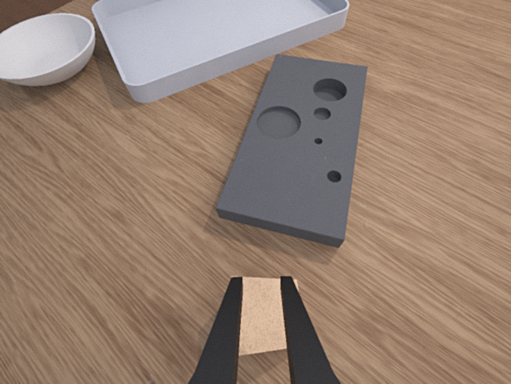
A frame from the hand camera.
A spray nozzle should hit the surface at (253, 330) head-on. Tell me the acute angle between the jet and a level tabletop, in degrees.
50°

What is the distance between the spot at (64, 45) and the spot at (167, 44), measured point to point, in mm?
130 mm

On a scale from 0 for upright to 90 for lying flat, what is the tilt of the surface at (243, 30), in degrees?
90°

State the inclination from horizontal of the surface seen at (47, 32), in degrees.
50°

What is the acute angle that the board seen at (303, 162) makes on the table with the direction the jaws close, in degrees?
73°

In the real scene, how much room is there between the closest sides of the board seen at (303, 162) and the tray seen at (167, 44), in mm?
22 mm

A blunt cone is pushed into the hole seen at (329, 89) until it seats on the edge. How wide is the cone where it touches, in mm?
32 mm

